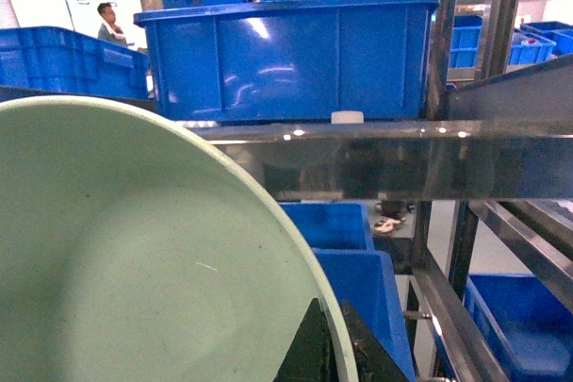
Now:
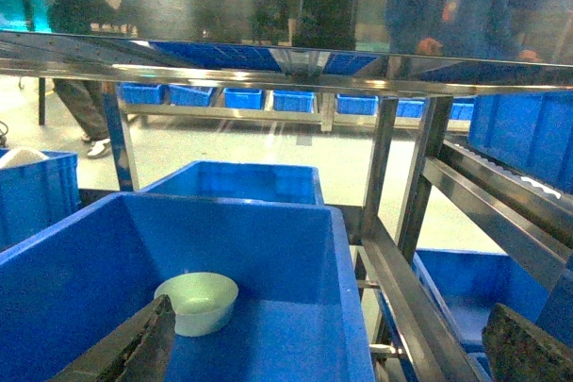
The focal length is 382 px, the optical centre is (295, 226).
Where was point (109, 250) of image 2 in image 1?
hidden
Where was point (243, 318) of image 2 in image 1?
hidden
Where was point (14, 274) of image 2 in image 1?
hidden
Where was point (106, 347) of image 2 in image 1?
on the gripper
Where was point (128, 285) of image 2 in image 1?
hidden
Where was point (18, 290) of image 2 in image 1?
hidden
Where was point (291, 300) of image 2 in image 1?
hidden
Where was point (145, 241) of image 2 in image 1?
hidden
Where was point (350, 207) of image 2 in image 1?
[399, 239]
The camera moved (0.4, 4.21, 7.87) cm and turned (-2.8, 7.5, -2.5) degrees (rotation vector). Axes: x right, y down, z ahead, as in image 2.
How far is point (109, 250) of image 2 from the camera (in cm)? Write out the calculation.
Match in image 1: hidden, so can't triangulate
Depth by eye ≈ 55.0 cm
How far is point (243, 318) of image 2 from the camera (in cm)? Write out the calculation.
Match in image 1: hidden, so can't triangulate
Depth by eye ≈ 58.0 cm
